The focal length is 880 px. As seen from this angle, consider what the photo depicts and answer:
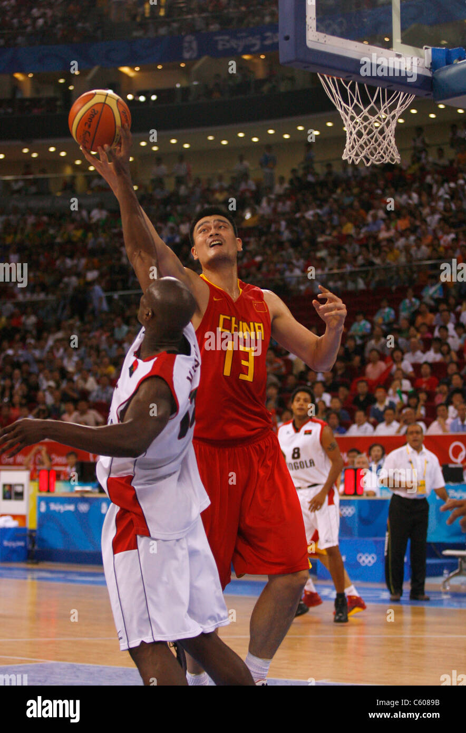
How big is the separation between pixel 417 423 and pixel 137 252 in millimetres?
7280

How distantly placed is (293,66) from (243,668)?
13.1 feet

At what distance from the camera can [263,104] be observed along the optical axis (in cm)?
2300

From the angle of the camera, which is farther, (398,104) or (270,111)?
(270,111)

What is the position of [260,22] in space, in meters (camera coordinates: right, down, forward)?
(0.71, -9.05, 23.03)

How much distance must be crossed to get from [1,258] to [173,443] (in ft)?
69.7

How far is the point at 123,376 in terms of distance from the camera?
133 inches

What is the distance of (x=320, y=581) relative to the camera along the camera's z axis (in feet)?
38.2

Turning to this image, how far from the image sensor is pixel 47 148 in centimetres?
2723

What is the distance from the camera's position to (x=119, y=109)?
4.70 meters

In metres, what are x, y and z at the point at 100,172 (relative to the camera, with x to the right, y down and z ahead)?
(-0.60, -0.88, 3.97)

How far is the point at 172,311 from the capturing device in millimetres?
3236

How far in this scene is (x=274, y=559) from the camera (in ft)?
13.4

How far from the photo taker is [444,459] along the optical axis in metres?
11.8

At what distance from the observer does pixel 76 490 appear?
532 inches

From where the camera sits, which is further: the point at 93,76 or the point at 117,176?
the point at 93,76

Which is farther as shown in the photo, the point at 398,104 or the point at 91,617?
the point at 91,617

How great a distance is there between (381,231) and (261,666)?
15.1 m

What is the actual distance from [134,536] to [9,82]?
2579cm

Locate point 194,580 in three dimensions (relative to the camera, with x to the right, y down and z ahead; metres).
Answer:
(-0.14, 0.81, 3.29)

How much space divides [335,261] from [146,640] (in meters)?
15.6
